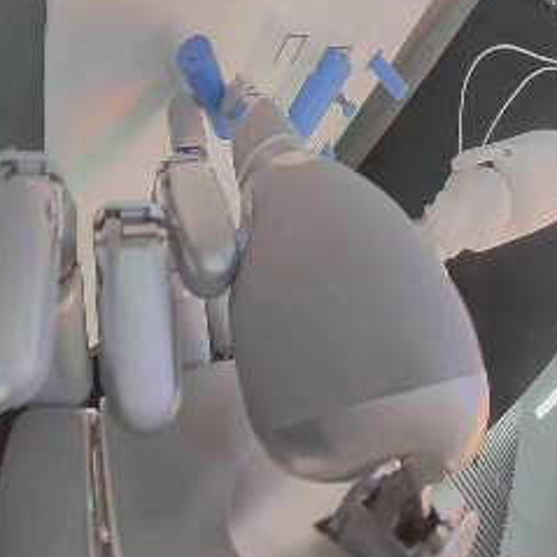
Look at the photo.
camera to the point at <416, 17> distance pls 27.8 cm
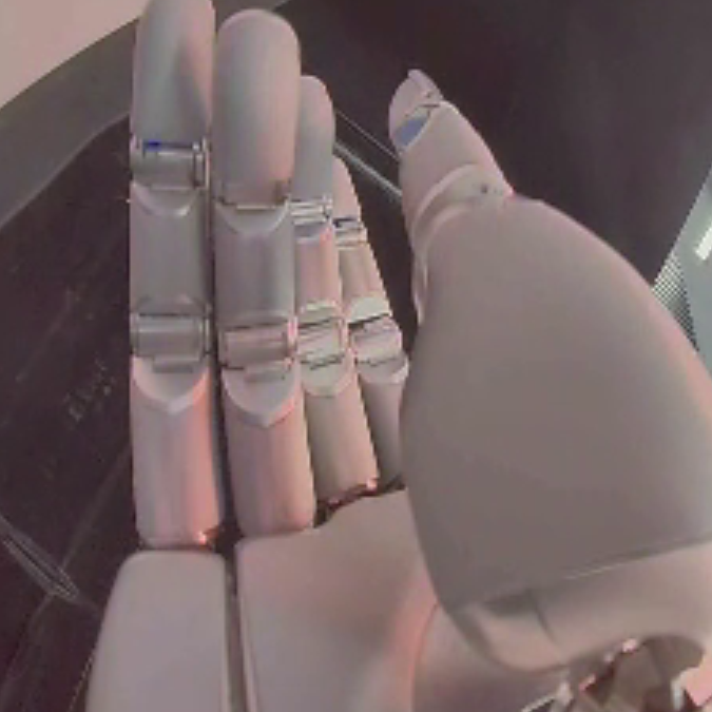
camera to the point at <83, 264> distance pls 74.9 cm
